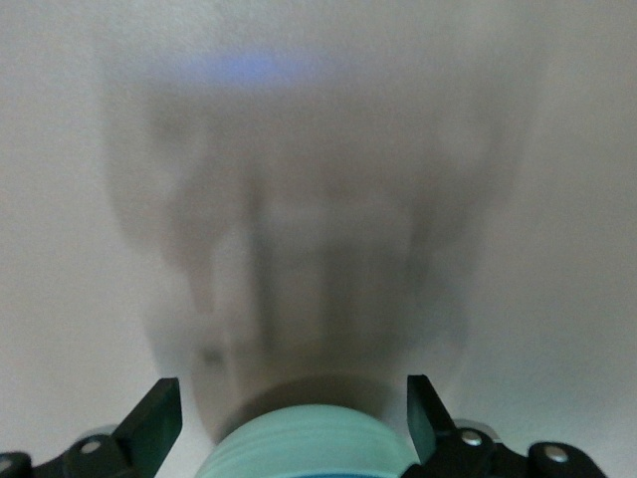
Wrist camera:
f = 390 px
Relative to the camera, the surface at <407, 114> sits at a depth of 0.140 meters.
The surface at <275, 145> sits 0.142 meters from the camera.
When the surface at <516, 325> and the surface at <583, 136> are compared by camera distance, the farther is the surface at <516, 325>.
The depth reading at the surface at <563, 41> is 0.133 meters.
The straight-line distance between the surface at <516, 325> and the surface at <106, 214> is 0.193 meters.
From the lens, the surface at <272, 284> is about 0.169 meters away.
